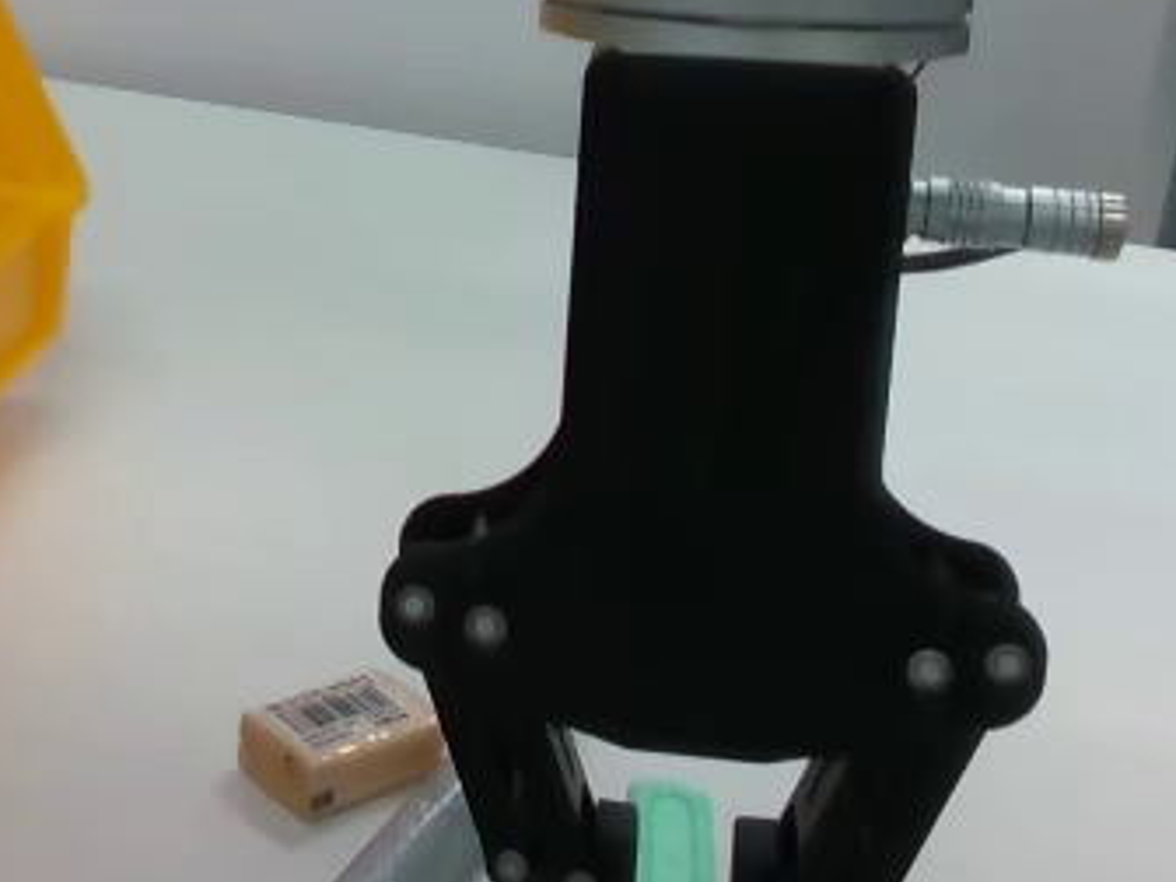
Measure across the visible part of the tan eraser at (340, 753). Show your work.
True size ≈ 2.3 cm
Edges: (318, 687), (357, 803)
Size in pixels = √((357 - 318)² + (803 - 687)²) = 122 px
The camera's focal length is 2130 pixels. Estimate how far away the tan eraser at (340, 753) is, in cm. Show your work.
Depth = focal length · true size / size in pixels = 2130 · 2.3 / 122 = 40.2 cm
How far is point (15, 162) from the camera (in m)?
0.507
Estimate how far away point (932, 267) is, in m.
0.720
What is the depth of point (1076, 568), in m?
0.510
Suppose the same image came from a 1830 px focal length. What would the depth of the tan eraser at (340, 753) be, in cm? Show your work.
Depth = focal length · true size / size in pixels = 1830 · 2.3 / 122 = 34.5 cm
